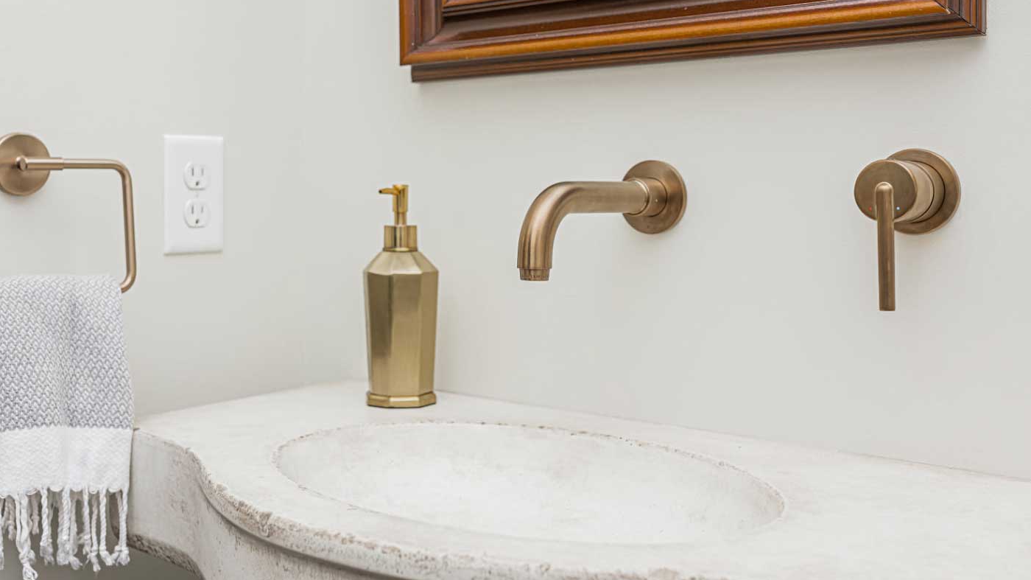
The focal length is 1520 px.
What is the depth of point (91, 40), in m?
1.411
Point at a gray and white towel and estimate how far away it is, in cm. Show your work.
Pixel: (49, 416)
Edge pixels: (40, 277), (61, 564)
Size in pixels = √((61 − 40)² + (564 − 277)²) = 288 px
Actual size ≈ 24.5 cm
Depth = focal length × actual size / size in pixels = 1520 × 24.5 / 288 = 129.3 cm
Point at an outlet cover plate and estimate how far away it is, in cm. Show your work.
Pixel: (187, 194)
Edge pixels: (193, 252), (195, 135)
Size in pixels = √((195 − 193)² + (252 − 135)²) = 117 px
Actual size ≈ 11.5 cm
Depth = focal length × actual size / size in pixels = 1520 × 11.5 / 117 = 149.4 cm
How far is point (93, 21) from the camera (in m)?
1.413
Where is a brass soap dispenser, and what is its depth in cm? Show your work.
Pixel: (400, 313)
Edge pixels: (400, 183), (403, 405)
Size in pixels = √((403 − 400)² + (405 − 183)²) = 222 px
Actual size ≈ 20.6 cm
Depth = focal length × actual size / size in pixels = 1520 × 20.6 / 222 = 141.0 cm
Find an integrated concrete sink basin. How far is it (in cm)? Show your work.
Pixel: (531, 483)
Edge pixels: (280, 458), (782, 508)
Size in pixels = √((782 − 280)² + (508 − 458)²) = 504 px
Actual size ≈ 43.6 cm
Depth = focal length × actual size / size in pixels = 1520 × 43.6 / 504 = 131.5 cm
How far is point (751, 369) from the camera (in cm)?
131.3
